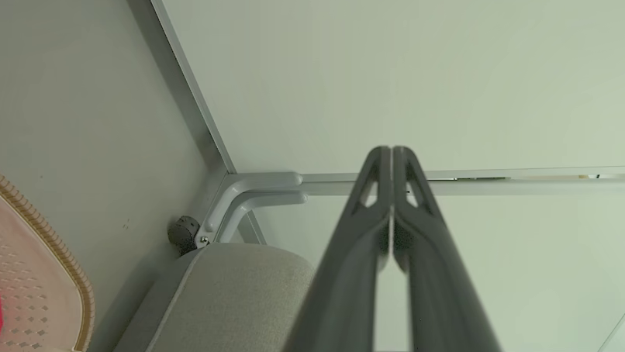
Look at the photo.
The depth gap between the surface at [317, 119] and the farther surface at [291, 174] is 0.129 m.
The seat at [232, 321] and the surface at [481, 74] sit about 0.600 m from each other.
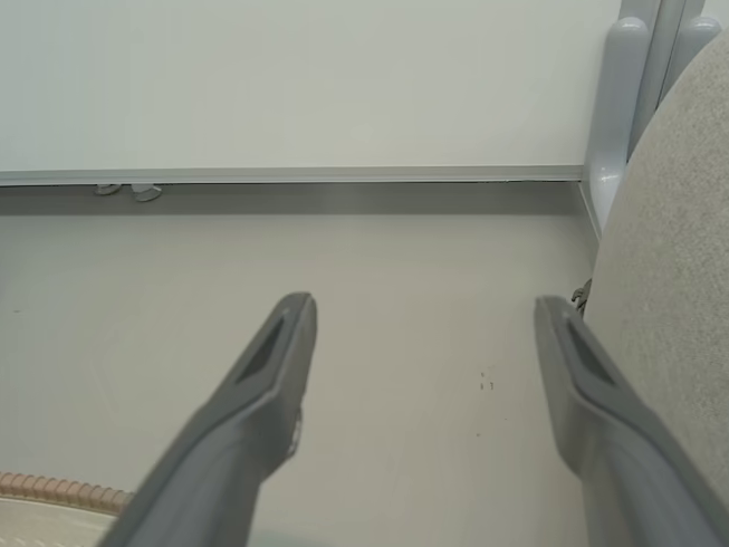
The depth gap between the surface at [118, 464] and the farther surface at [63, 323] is 0.138 m.
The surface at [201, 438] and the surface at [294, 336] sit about 0.025 m from each other.
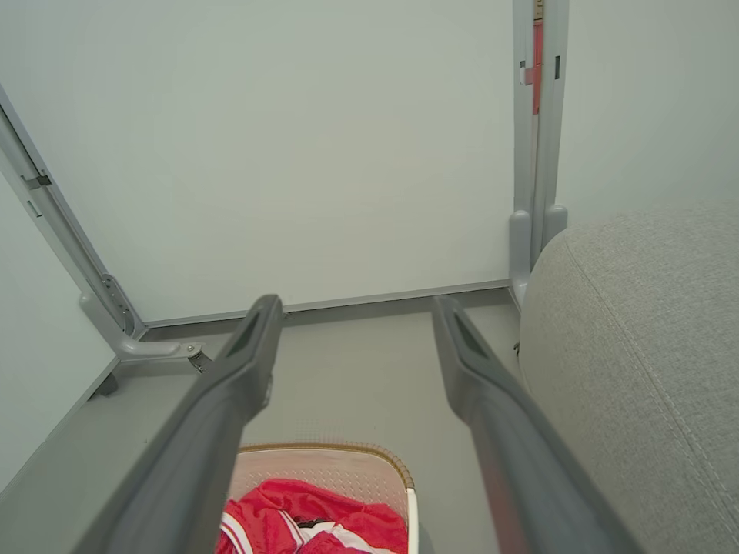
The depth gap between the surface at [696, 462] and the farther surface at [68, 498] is 0.417 m.
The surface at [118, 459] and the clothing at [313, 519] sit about 0.481 m from each other.
